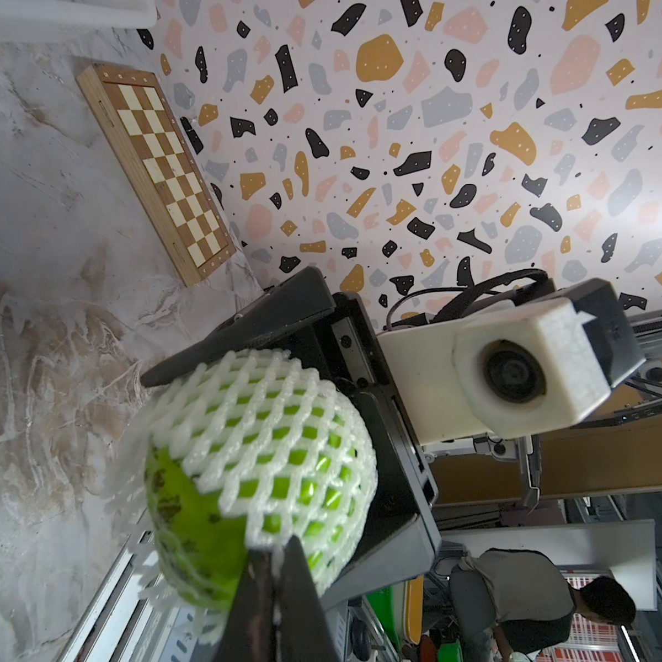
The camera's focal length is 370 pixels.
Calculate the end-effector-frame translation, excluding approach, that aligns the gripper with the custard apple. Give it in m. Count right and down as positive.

[-0.022, -0.003]

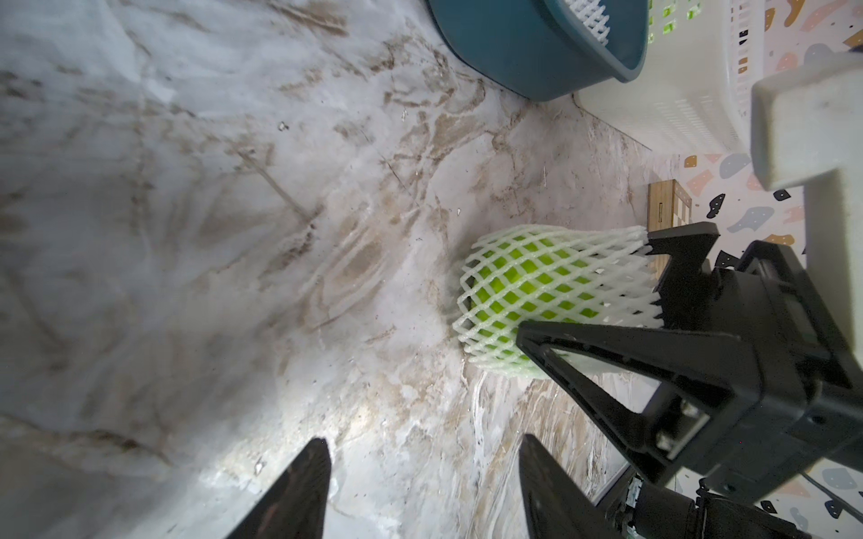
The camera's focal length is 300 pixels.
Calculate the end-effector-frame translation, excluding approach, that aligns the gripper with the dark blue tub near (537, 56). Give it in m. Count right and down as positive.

[0.060, -0.116]

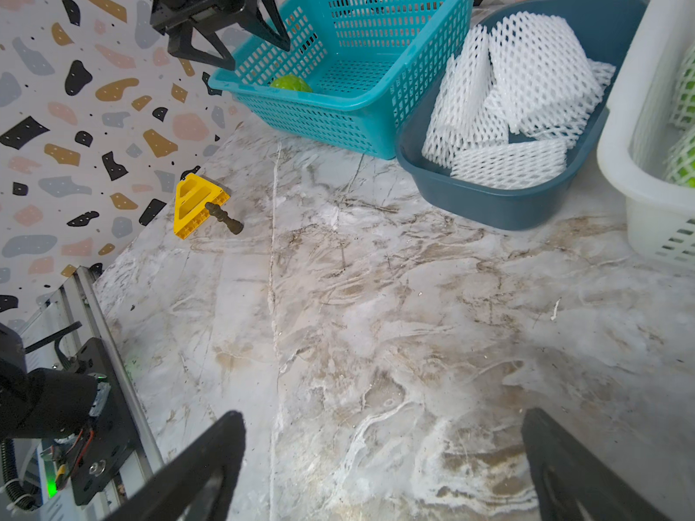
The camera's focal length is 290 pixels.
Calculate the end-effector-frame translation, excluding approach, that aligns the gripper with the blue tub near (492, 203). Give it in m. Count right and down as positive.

[0.084, -0.021]

